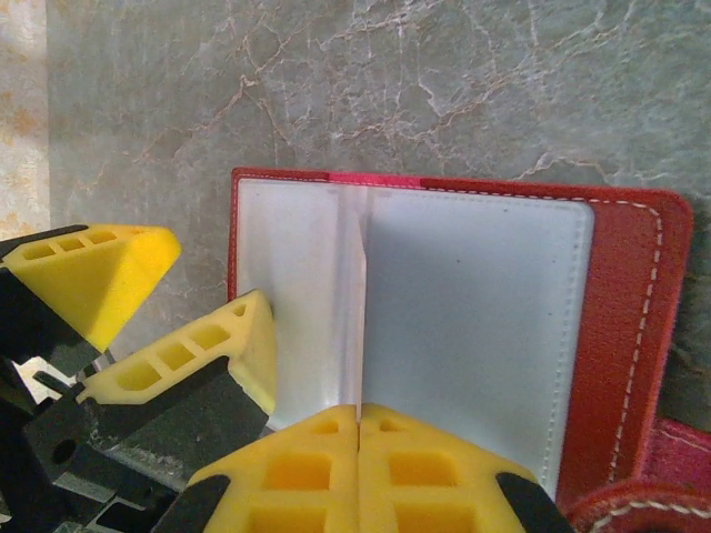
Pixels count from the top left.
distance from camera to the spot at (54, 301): 17.1cm.
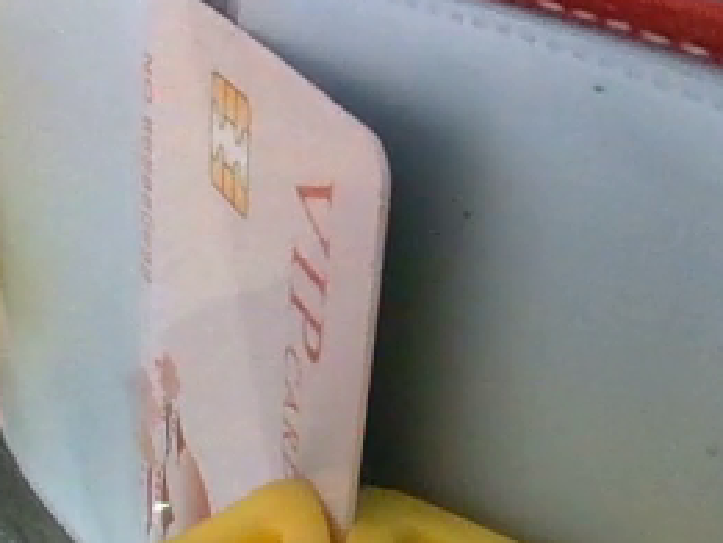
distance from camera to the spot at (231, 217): 10.3cm.
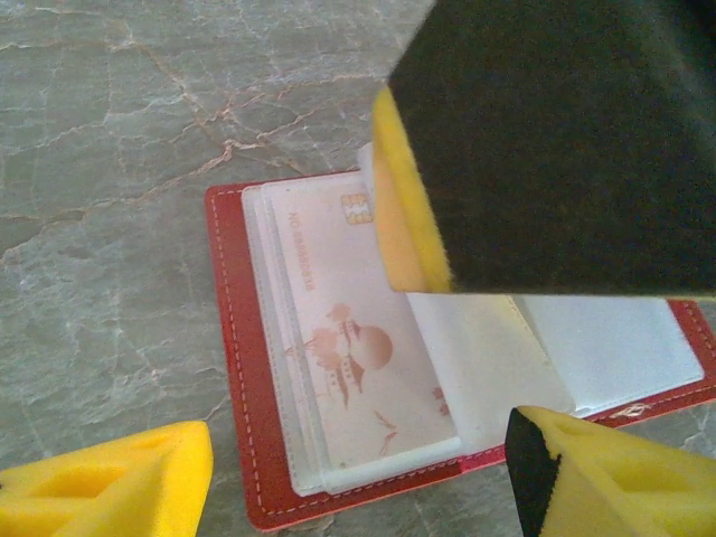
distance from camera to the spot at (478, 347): 13.1cm.
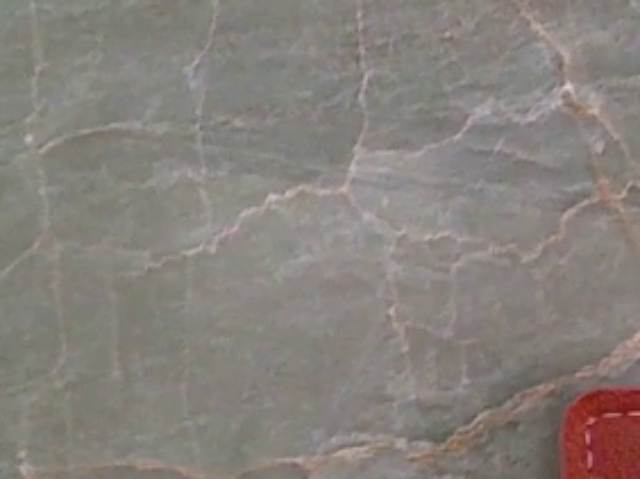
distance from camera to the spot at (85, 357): 12.2cm.
